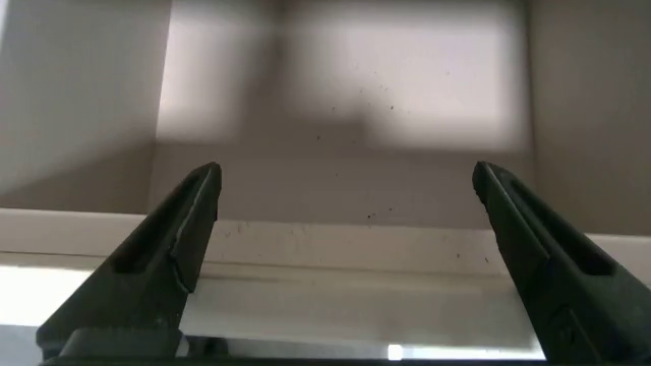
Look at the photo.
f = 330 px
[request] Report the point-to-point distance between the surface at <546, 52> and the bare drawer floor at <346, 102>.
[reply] approx 16.0cm
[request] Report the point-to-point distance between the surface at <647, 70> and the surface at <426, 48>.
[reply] approx 14.3cm
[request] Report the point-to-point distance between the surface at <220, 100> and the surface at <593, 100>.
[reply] approx 27.3cm
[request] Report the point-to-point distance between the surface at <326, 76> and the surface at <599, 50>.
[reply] approx 18.7cm
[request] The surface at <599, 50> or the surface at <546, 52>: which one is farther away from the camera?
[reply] The more distant is the surface at <546, 52>.
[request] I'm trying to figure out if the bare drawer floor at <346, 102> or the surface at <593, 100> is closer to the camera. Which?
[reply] The surface at <593, 100> is closest.
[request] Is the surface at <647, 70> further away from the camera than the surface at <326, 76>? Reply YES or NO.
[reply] NO
